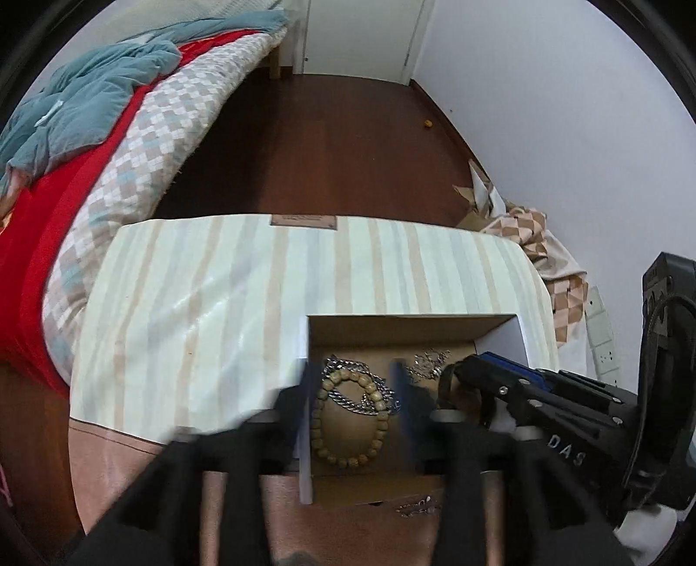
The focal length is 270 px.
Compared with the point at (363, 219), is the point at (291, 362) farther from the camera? No.
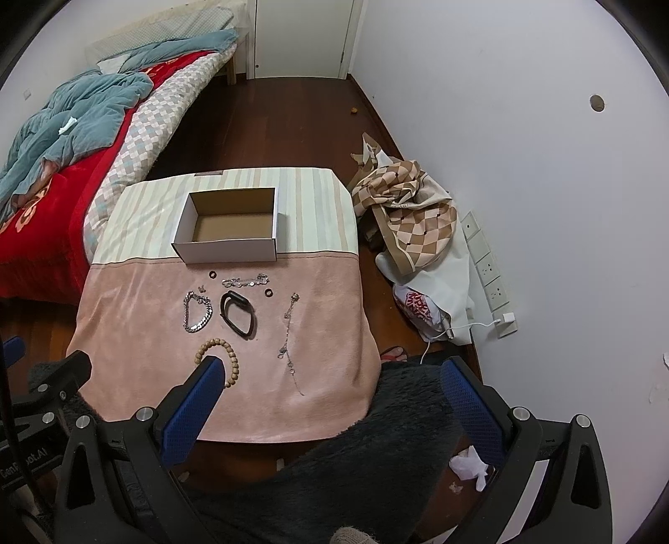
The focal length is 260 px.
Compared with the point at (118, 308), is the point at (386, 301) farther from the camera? Yes.
